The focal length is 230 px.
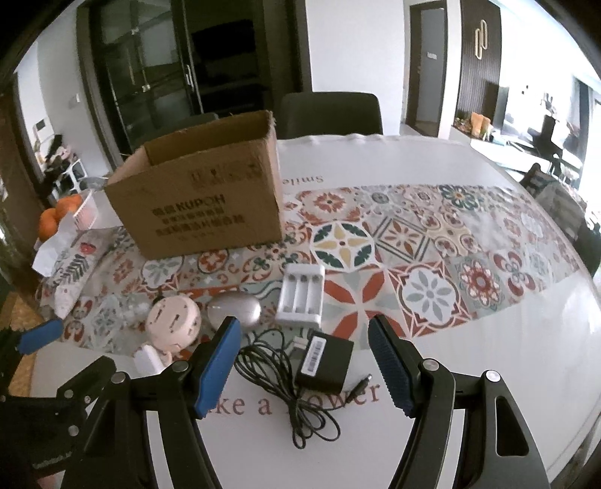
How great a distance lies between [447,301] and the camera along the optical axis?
0.236m

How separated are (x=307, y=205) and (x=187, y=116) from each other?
144.3 centimetres

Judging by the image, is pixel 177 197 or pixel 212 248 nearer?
pixel 177 197

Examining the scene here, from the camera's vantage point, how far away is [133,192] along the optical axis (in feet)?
0.706

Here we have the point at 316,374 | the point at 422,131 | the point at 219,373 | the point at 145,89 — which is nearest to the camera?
the point at 219,373

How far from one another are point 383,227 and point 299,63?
1.296m

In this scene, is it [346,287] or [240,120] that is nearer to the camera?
[346,287]

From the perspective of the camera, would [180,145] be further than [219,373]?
Yes

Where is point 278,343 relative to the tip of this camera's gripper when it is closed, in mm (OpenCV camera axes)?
(-27, 50, 95)

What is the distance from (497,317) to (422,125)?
12.030 feet

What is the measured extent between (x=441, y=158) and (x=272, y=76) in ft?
4.277

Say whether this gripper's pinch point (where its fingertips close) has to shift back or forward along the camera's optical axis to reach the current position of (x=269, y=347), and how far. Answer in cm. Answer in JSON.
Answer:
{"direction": "forward", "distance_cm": 8.7}

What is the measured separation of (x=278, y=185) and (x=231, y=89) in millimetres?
1472

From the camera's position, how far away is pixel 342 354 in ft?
0.608

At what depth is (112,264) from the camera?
1.051ft

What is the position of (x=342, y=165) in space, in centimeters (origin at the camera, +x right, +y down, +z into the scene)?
(8.2, -19.9, 46.3)

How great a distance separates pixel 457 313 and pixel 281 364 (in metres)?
0.206

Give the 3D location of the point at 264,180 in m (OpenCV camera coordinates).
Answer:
(-0.043, -0.084, 0.238)

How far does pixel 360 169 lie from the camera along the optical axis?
0.447m

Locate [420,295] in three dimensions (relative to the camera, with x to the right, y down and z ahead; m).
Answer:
(0.138, 0.042, 0.247)

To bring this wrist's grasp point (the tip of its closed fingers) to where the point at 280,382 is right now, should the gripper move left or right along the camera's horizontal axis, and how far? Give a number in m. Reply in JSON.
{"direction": "left", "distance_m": 0.020}

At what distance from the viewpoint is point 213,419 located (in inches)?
6.74

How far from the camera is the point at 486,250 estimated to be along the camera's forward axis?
282 mm

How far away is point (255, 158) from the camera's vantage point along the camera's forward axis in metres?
0.215

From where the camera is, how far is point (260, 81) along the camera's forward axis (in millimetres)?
1203

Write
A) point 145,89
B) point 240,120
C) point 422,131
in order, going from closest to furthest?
point 240,120, point 145,89, point 422,131

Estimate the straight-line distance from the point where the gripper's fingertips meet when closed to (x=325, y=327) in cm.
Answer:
11.1
